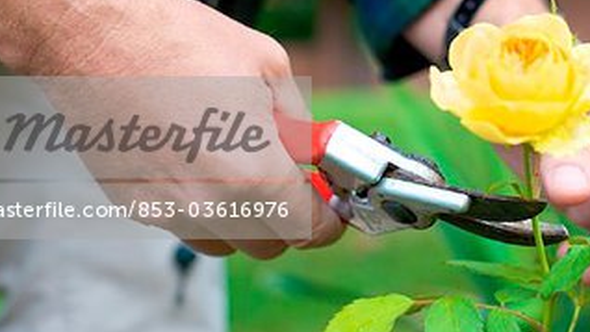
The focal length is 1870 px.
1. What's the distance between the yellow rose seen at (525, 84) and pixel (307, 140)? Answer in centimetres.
14.5 centimetres.
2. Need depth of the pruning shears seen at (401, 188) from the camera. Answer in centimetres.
82.1 centimetres.
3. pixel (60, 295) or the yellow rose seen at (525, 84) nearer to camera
The yellow rose seen at (525, 84).
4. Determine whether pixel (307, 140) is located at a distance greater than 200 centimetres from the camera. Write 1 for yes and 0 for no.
0
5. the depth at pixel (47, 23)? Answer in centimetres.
81.6 centimetres.
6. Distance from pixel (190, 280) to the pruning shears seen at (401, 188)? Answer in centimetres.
51.1 centimetres.
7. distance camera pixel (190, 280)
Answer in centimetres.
130.5 centimetres.
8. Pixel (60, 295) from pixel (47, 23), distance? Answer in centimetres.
48.4 centimetres.
